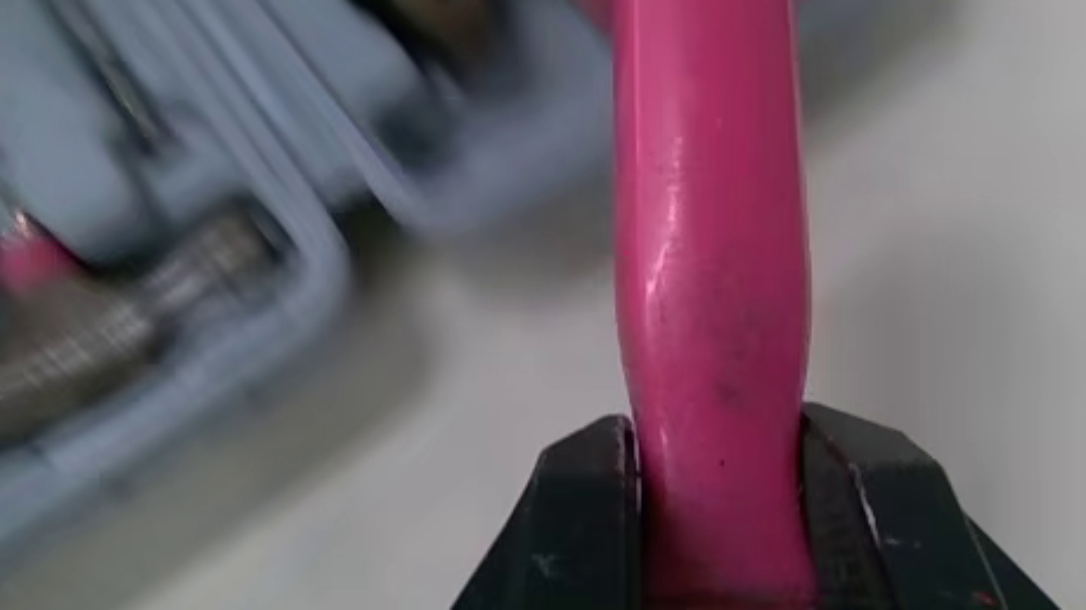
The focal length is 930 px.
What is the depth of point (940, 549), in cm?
6.8
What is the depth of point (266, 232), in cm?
14.8
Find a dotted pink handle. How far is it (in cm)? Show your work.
Pixel: (710, 270)
Endpoints: (617, 230), (804, 227)
Apparent size = sqrt((804 - 617)**2 + (230 - 227)**2) = 187 px
Actual size ~ 2.0 cm
Depth = focal length * actual size / apparent size = 930 * 2.0 / 187 = 9.9 cm
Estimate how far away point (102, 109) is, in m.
0.159
